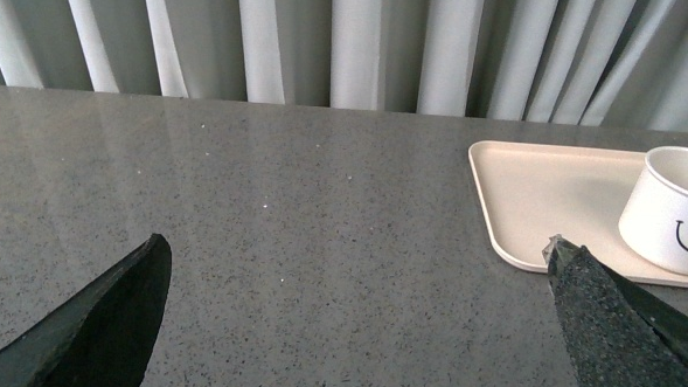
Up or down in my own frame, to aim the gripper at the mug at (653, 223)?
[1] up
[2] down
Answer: [2]
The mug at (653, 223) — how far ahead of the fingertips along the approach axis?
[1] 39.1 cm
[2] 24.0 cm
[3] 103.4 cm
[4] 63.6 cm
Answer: [2]
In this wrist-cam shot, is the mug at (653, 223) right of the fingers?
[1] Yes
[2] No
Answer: [1]
